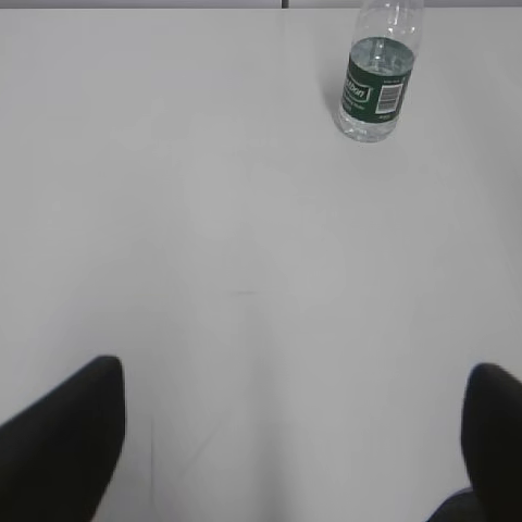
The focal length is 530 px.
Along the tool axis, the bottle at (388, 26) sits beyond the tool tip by 36.6 centimeters.
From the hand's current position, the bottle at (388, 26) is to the right.
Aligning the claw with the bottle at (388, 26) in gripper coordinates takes 7.5 centimeters to the right and 8.0 centimeters up.
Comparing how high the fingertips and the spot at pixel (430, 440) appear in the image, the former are higher.
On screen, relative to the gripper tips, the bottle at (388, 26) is higher.
